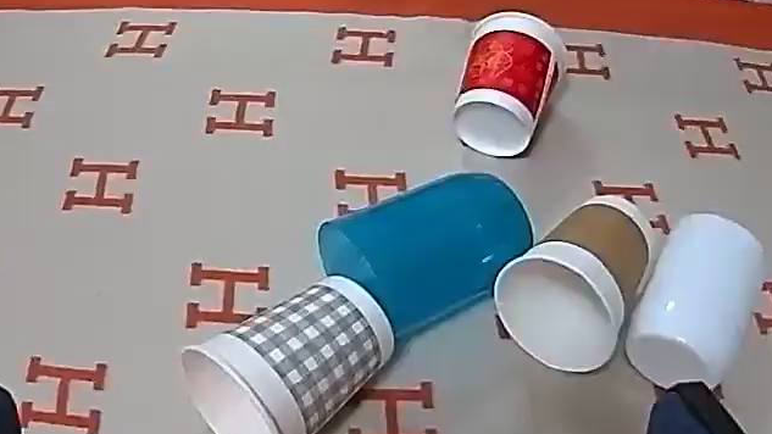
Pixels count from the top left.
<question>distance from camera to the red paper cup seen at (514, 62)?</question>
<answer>approx. 463 millimetres</answer>
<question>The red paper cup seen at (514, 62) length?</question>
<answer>approx. 97 millimetres</answer>
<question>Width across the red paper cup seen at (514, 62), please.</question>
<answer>approx. 57 millimetres</answer>
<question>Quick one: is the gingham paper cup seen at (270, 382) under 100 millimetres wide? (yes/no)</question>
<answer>yes</answer>
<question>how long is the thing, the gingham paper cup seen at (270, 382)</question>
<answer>approx. 102 millimetres</answer>
